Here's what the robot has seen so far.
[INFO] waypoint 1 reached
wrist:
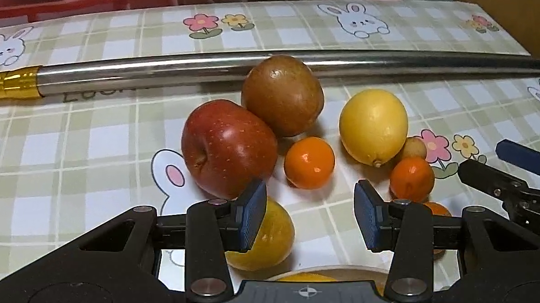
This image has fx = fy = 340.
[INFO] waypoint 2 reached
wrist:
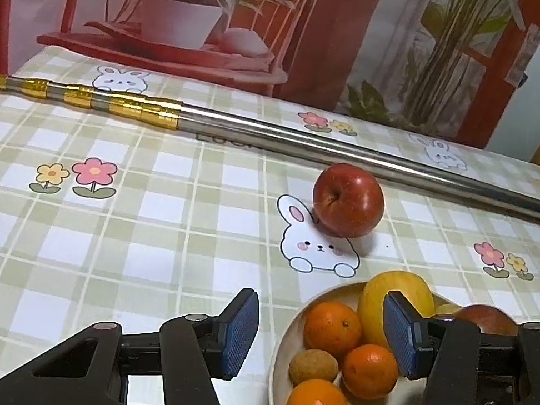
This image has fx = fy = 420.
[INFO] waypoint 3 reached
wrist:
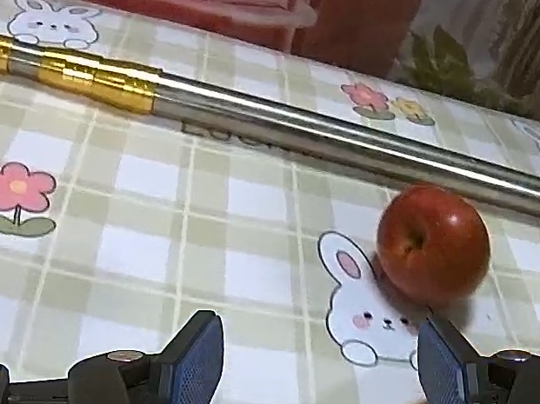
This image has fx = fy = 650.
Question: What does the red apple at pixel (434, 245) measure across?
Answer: 6.4 cm.

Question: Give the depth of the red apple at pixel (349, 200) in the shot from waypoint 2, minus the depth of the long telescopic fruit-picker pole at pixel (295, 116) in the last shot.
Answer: -7.7 cm.

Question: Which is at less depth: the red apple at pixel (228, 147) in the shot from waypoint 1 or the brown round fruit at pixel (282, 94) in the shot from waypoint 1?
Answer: The red apple.

